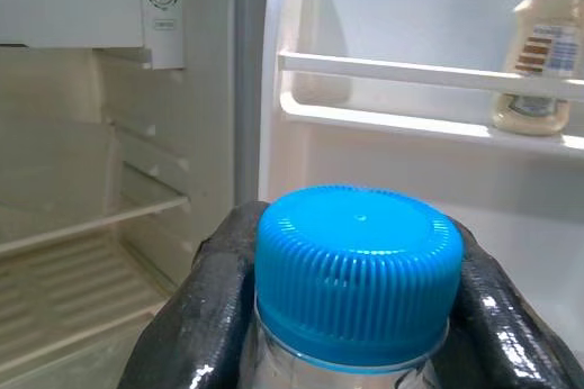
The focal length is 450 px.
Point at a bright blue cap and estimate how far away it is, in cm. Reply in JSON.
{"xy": [360, 264], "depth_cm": 5.9}
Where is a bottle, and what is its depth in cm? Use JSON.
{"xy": [558, 17], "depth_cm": 31.8}
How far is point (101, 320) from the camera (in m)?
0.632
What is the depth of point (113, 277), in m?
0.715
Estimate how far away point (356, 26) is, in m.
0.417
